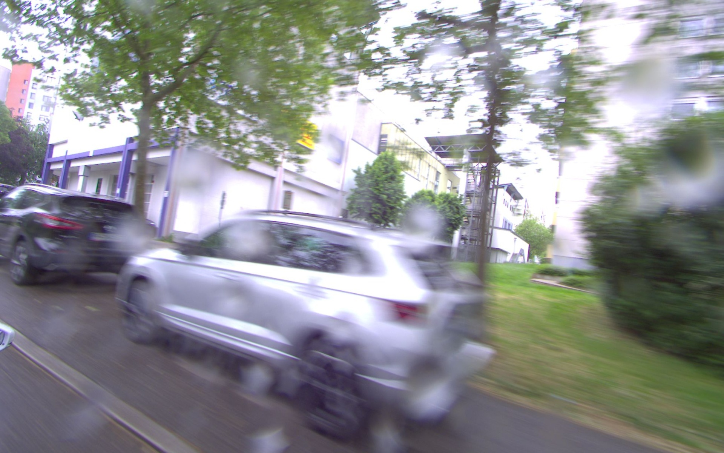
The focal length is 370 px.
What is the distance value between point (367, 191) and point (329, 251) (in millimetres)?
27172

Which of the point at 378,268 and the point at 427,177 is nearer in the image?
the point at 378,268

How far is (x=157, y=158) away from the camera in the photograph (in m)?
21.7

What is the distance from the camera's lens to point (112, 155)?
25.8m

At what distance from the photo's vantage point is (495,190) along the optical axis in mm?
5581

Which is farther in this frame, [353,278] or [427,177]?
[427,177]

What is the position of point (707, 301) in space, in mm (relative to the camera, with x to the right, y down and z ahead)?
(7164, 1289, 7742)

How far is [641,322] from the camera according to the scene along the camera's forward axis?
338 inches

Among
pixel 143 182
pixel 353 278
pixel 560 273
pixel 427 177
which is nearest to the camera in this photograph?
pixel 353 278

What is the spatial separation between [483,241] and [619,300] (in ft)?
17.6

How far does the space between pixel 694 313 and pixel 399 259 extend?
793 centimetres

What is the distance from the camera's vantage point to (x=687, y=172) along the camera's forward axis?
8809mm

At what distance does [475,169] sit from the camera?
9.99 metres

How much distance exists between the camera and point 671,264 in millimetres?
8213

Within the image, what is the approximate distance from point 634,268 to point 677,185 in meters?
2.74

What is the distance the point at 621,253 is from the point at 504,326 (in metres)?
3.29

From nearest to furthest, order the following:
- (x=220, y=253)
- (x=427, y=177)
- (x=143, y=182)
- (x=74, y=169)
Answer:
(x=220, y=253)
(x=143, y=182)
(x=74, y=169)
(x=427, y=177)

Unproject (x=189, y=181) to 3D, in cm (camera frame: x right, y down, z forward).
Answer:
(-1062, -325, 2274)

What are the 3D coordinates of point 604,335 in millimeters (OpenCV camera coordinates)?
(5386, 2116, 8314)

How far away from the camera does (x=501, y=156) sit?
552cm

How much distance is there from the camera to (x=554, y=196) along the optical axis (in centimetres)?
3183

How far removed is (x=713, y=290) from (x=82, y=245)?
12.0m

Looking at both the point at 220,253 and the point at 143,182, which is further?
the point at 143,182
